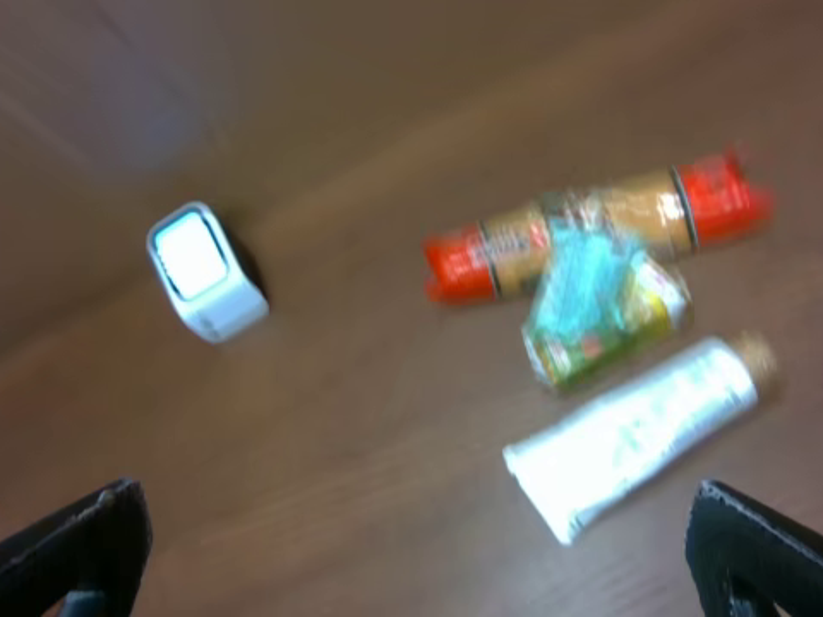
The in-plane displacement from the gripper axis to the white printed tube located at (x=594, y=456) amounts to 14.0 centimeters right and 22.0 centimeters down.
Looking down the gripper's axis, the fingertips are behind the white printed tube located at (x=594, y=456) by 28.0 centimeters.
